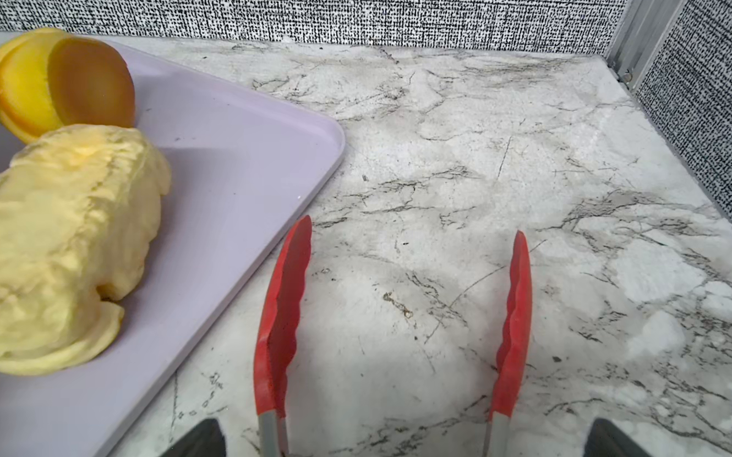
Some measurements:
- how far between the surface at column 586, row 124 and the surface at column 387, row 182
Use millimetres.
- 186 mm
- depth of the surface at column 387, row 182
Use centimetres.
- 25.4 cm
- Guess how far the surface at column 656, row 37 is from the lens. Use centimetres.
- 36.4 cm
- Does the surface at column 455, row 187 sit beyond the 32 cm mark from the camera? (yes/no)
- no
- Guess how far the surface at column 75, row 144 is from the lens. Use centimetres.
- 19.7 cm
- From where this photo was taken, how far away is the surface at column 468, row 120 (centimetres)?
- 29.9 cm
